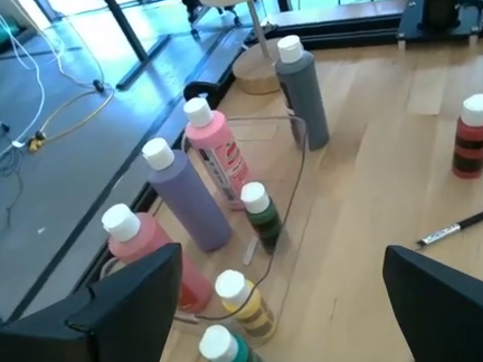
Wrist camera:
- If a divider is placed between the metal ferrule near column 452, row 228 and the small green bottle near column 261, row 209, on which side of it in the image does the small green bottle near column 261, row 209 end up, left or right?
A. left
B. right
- A. left
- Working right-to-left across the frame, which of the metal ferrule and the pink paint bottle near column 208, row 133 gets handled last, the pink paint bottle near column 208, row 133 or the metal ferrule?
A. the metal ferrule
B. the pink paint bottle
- B. the pink paint bottle
